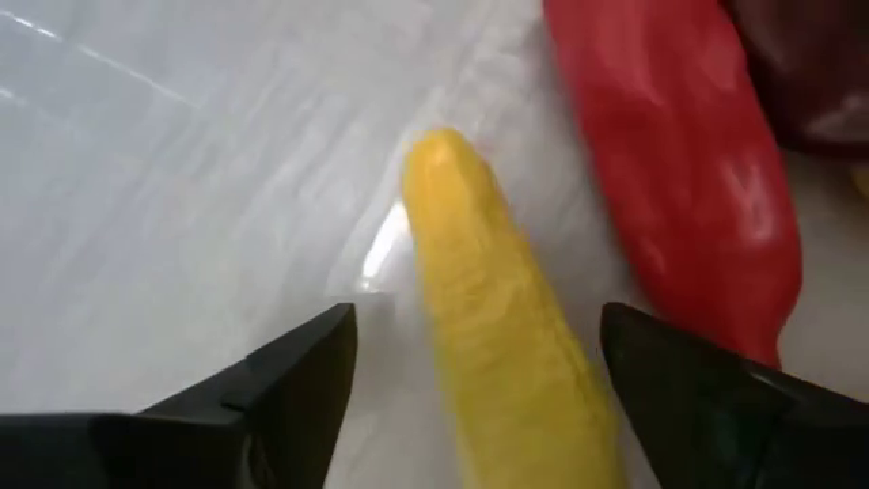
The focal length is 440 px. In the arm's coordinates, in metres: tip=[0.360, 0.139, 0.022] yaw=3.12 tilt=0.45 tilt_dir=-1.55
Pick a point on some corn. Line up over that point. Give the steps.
Corn: at (503, 338)
Where the gripper would land: (477, 323)
Error right in the picture ≈ 0.007 m
Error up in the picture ≈ -0.004 m
Picture right, in the arm's axes = (cos(yaw), sin(yaw)) = (cos(3.12), sin(3.12)) = (-1.000, 0.022)
Picture up, in the arm's axes = (-sin(yaw), cos(yaw)) = (-0.022, -1.000)
Move = error right × picture right + error up × picture up = 0.007 × (-1.000, 0.022) + (-0.004) × (-0.022, -1.000) = (-0.007, 0.004) m
Target = tip + move = (0.360, 0.139) + (-0.007, 0.004) = (0.353, 0.143) m
Length of the move = √((-0.007)² + 0.004²) = 0.008 m
Lined up before the move (within 0.02 m)? 0.008 < 0.02, so yes
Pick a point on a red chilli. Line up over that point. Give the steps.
Red chilli: at (679, 177)
Where the gripper would land: (477, 323)
Error right in the picture ≈ 0.052 m
Error up in the picture ≈ 0.038 m
Picture right, in the arm's axes = (cos(yaw), sin(yaw)) = (cos(3.12), sin(3.12)) = (-1.000, 0.022)
Picture up, in the arm's axes = (-sin(yaw), cos(yaw)) = (-0.022, -1.000)
Move = error right × picture right + error up × picture up = 0.052 × (-1.000, 0.022) + 0.038 × (-0.022, -1.000) = (-0.053, -0.037) m
Target = tip + move = (0.360, 0.139) + (-0.053, -0.037) = (0.307, 0.102) m
Length of the move = √((-0.053)² + (-0.037)²) = 0.065 m
Lined up before the move (within 0.02 m)? 0.065 ≥ 0.02, so no
